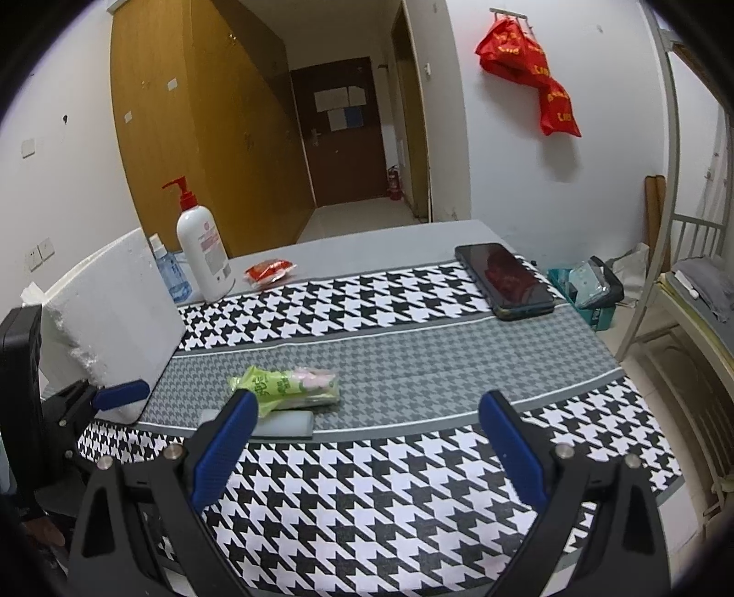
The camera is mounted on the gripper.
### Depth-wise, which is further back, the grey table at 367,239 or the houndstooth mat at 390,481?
I'd go with the grey table.

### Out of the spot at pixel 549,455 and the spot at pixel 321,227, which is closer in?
The spot at pixel 549,455.

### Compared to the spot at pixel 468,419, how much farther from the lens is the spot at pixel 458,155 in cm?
Estimated 99.2 cm.

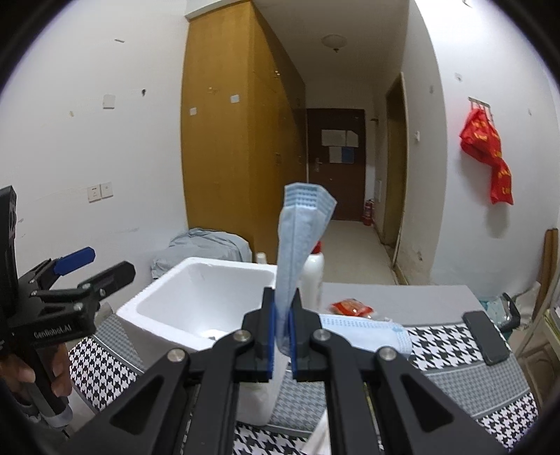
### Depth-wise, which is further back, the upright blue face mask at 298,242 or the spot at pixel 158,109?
I'd go with the spot at pixel 158,109.

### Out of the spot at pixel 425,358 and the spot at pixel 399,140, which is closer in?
The spot at pixel 425,358.

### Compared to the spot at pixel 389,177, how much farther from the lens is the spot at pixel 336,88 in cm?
Estimated 63.5 cm.

